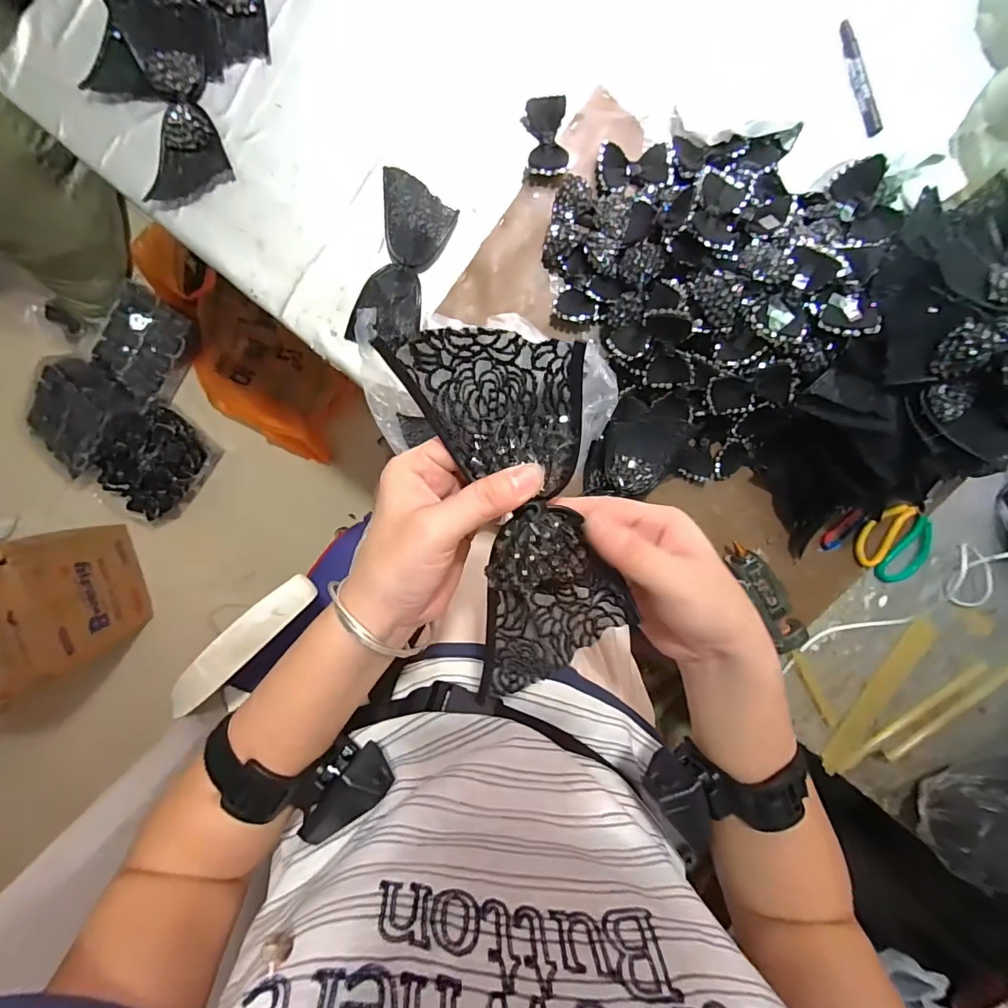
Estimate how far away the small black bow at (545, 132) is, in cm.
55.5
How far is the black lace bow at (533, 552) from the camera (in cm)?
25.4
